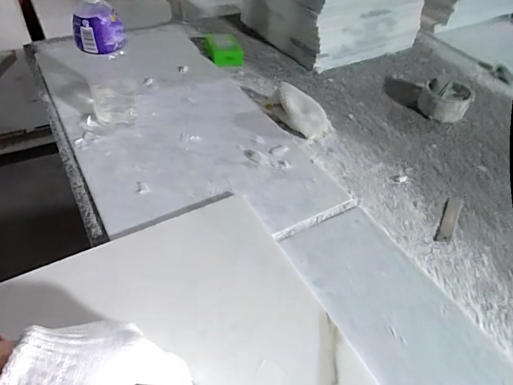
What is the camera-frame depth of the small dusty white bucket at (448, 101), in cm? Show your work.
Edge pixels: (422, 89), (466, 112)
True size across the view ≈ 8.7 cm
Size in pixels = √((466 - 422)² + (112 - 89)²) = 50 px
Focal length ≈ 370 px
Distance = focal length · true size / size in pixels = 370 · 8.7 / 50 = 64.4 cm
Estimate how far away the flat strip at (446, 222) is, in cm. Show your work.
Edge pixels: (456, 196), (441, 242)
True size across the view ≈ 6.3 cm
Size in pixels = √((456 - 441)² + (242 - 196)²) = 48 px
Distance = focal length · true size / size in pixels = 370 · 6.3 / 48 = 48.6 cm
